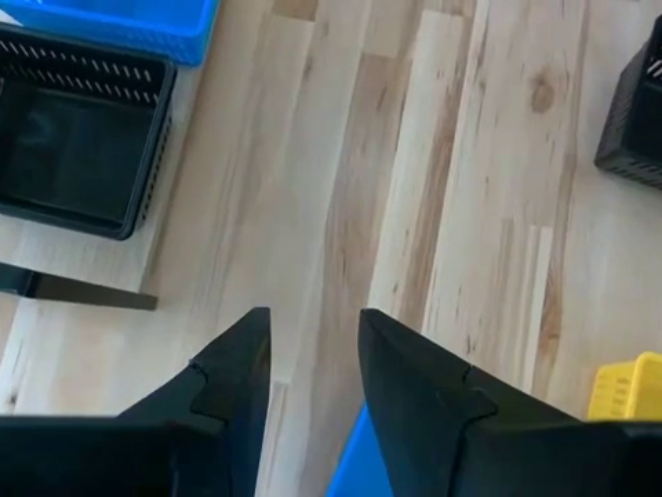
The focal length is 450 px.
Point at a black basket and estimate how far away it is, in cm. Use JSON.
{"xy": [28, 130], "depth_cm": 34.1}
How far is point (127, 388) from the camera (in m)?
0.340
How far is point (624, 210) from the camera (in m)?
0.354
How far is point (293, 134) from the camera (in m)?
0.368
